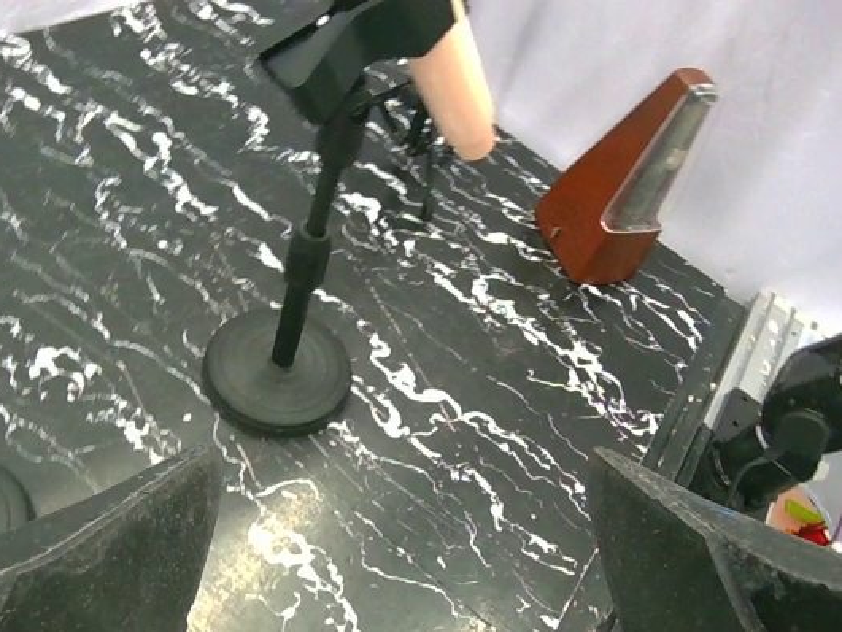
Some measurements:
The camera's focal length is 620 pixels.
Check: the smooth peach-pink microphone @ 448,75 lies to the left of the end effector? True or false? False
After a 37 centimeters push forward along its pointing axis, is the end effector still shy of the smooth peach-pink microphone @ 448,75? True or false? False
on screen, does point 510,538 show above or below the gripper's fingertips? Below
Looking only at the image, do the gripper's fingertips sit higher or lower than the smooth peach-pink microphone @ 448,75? Lower
